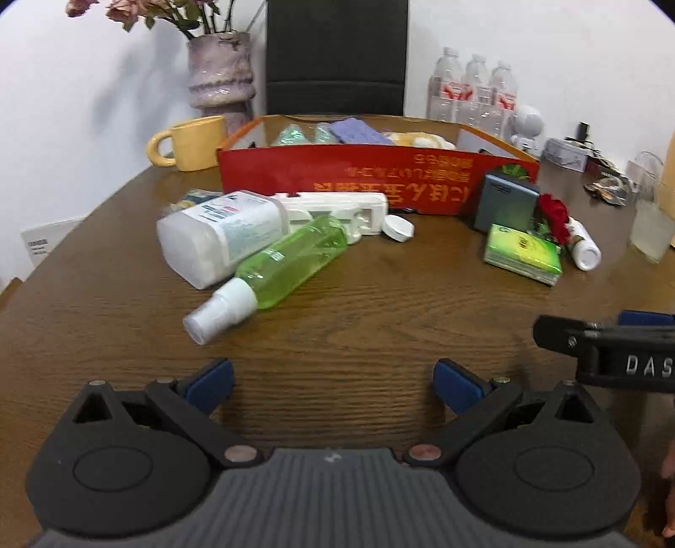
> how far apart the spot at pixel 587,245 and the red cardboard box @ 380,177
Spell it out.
Two hundred ten millimetres
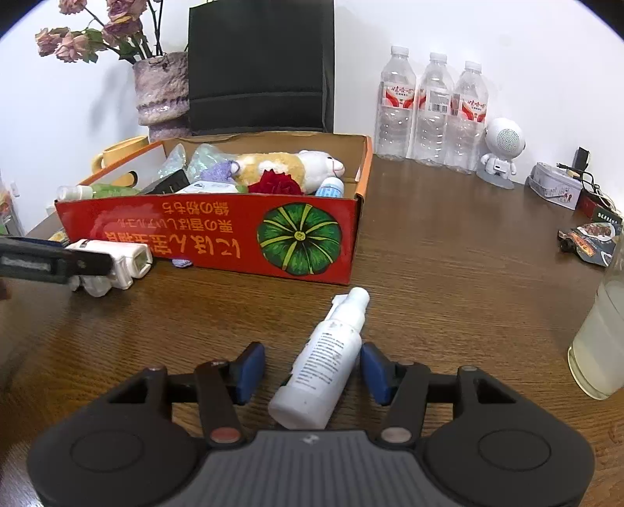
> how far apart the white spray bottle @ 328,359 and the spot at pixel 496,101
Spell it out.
Five hundred eighty-eight millimetres
